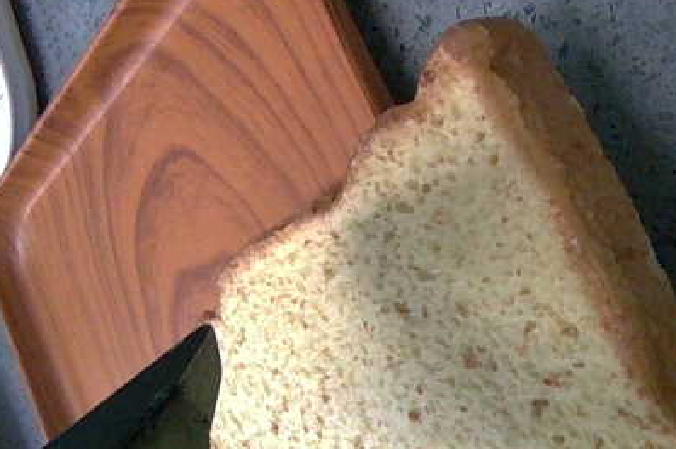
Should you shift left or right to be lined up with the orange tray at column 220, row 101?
Left.

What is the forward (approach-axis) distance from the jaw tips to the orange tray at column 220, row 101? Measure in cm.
9.6 cm.

